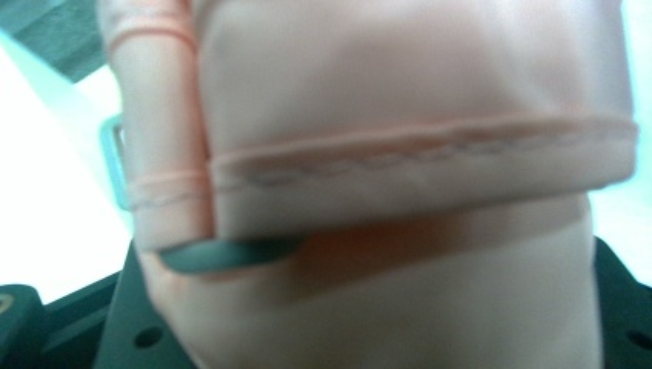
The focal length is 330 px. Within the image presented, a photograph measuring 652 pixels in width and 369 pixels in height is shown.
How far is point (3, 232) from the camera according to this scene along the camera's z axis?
27.3 cm

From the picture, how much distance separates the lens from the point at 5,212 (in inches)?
10.94
